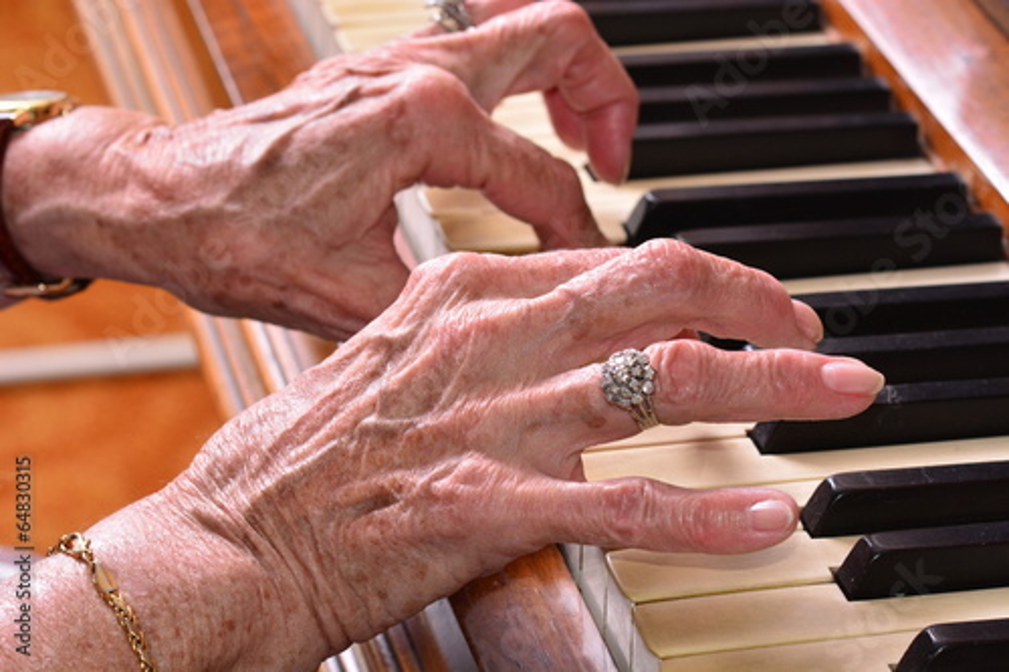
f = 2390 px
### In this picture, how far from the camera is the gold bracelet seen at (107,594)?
Around 51.6 centimeters.

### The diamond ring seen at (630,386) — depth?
The diamond ring seen at (630,386) sits about 50.3 centimeters away.

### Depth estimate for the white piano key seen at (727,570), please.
Roughly 51.0 centimeters.

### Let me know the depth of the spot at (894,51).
The camera is 66.9 centimeters from the spot at (894,51).

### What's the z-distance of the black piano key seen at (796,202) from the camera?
The depth is 62.2 centimeters.

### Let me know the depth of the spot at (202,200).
About 62.6 centimeters.

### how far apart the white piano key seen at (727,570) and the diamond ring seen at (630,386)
roughly 4.5 centimeters

